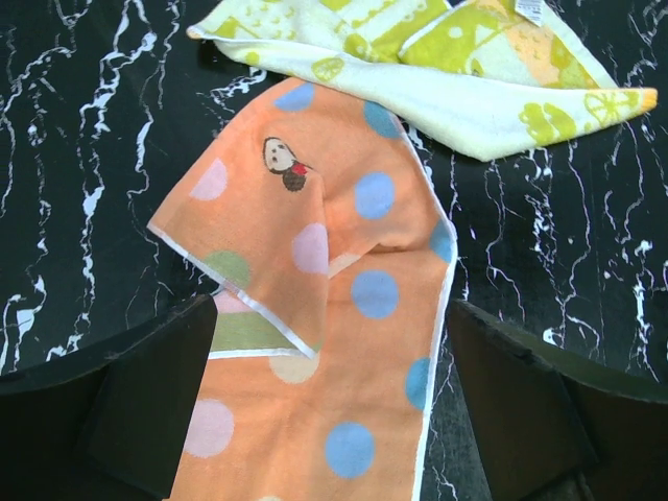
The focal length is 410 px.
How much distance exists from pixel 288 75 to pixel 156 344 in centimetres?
33.8

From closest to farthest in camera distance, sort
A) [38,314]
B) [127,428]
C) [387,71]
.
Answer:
[127,428] → [38,314] → [387,71]

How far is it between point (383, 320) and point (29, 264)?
30.1 cm

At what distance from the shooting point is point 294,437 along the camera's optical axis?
1.106 ft

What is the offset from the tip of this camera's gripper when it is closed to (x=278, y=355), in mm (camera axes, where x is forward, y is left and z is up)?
(197, 47, -67)

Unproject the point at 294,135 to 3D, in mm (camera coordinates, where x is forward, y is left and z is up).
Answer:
(371, 37, 109)

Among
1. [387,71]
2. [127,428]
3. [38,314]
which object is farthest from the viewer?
[387,71]

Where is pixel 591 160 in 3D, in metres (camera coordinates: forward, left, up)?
(0.418, -0.266, 0.098)

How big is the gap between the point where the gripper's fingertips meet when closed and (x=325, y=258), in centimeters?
17.3

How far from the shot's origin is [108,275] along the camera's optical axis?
1.116 ft

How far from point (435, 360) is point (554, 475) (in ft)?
0.94

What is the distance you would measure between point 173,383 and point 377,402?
26.7 centimetres

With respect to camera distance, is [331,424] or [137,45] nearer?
[331,424]

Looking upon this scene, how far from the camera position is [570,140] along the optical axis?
1.376 feet

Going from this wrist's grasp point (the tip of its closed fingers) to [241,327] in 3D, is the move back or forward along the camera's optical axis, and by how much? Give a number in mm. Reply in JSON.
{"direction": "forward", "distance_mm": 191}

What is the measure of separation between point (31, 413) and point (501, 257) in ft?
1.27

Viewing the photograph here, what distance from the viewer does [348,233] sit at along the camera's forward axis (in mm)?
362

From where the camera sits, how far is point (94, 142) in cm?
35.8

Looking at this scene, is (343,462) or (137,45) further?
(137,45)

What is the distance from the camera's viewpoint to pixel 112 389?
0.08 m

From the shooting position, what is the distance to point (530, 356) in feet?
0.30

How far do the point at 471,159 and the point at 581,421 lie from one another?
1.197 ft

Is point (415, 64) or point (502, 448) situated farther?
point (415, 64)

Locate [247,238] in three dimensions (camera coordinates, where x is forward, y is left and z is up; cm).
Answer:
(35.5, 7.6, 1.4)

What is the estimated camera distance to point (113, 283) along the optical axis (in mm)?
340

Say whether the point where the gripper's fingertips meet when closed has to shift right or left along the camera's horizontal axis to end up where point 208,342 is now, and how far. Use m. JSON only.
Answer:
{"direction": "left", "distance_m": 0.042}

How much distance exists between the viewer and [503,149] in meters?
0.40
